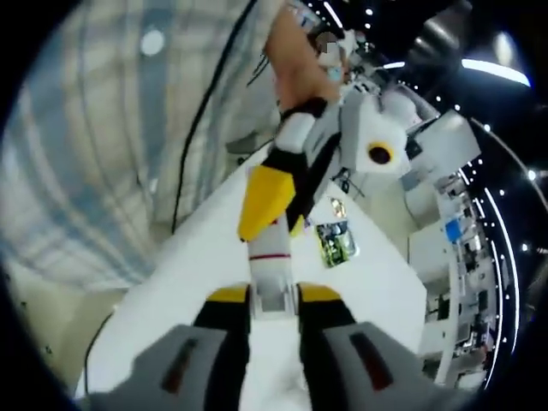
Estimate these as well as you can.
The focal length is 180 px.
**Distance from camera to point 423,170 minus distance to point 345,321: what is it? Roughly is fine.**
Approx. 2.93 m

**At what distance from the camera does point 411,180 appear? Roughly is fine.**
Approx. 3.23 m

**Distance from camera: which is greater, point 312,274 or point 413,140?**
Point 413,140

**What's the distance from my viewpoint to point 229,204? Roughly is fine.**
Approx. 0.36 m

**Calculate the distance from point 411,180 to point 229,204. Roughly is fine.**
Approx. 4.39 m

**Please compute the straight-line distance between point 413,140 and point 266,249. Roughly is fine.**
Approx. 4.91 m

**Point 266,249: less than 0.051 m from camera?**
No

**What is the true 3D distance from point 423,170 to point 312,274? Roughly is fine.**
Approx. 4.33 m

